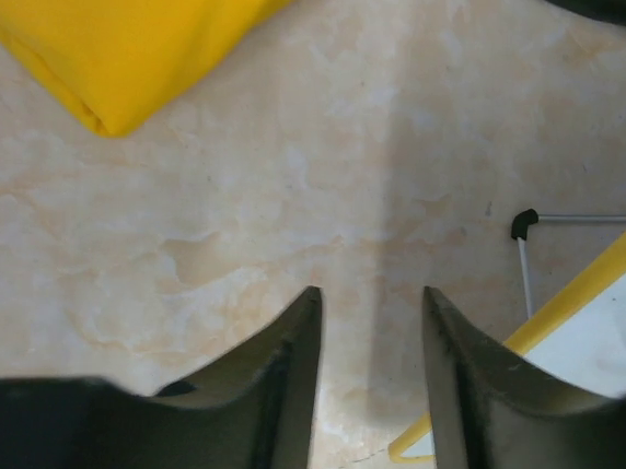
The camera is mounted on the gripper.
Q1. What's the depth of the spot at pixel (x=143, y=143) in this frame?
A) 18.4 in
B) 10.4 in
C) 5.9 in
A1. B) 10.4 in

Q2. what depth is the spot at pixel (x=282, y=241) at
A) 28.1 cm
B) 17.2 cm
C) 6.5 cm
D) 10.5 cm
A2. A) 28.1 cm

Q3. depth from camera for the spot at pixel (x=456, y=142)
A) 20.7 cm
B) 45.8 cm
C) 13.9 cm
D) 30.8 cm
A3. D) 30.8 cm

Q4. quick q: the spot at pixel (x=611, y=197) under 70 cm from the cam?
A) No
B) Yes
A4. B) Yes

